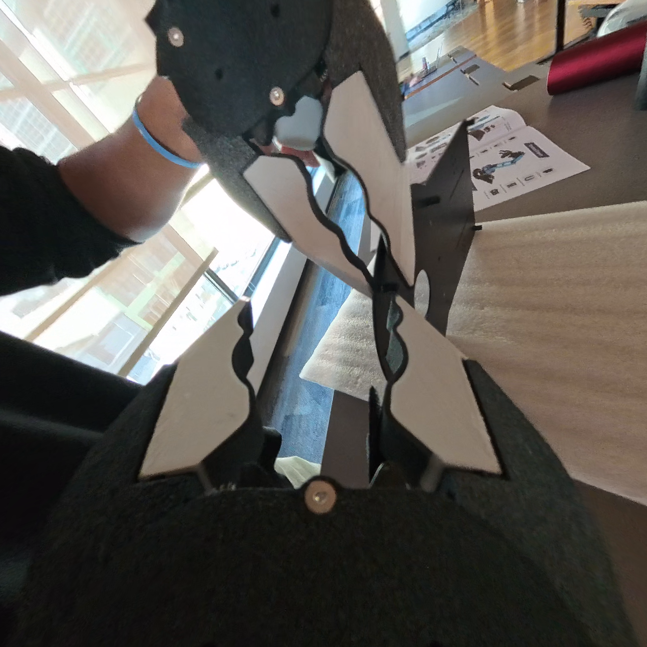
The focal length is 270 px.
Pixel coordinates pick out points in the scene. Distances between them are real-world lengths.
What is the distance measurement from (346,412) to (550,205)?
0.34 m

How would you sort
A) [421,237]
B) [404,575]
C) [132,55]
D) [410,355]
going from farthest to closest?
[132,55], [421,237], [410,355], [404,575]

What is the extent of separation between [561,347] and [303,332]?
81.69 inches

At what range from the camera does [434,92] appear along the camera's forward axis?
2593 mm

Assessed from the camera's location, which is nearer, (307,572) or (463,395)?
(307,572)

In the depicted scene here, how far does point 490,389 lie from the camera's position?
0.259ft

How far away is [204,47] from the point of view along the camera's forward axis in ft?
0.36

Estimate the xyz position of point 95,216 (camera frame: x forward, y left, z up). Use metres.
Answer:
(0.276, 0.232, 0.109)

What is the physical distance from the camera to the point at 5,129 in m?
1.29

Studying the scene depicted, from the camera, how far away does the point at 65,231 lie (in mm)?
267

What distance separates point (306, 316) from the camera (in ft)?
7.86

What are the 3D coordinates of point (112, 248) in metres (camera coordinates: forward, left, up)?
(0.305, 0.237, 0.085)

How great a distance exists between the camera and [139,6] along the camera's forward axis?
1949 mm

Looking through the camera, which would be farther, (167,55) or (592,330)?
(592,330)

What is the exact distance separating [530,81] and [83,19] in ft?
8.52

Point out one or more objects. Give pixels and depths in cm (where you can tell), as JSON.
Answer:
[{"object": "blue band", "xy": [156, 146]}, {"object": "foam", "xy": [542, 297], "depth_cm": 24.8}, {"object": "dark flat metal plate", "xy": [448, 210], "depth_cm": 24.7}, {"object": "open printed booklet", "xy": [507, 164], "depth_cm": 42.4}]

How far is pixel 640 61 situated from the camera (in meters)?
0.41

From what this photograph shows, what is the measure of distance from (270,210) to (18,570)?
23.7cm
